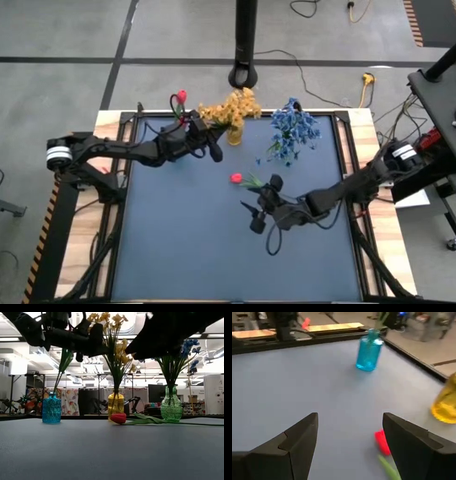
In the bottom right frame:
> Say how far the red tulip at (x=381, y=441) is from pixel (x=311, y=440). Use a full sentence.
The distance separating the red tulip at (x=381, y=441) and pixel (x=311, y=440) is roughly 196 mm.
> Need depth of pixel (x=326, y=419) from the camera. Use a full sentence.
The camera sees pixel (x=326, y=419) at a depth of 305 mm.
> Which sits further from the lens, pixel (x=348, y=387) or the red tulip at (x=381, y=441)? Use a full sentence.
Of the red tulip at (x=381, y=441) and pixel (x=348, y=387), the one farther from the camera is pixel (x=348, y=387).
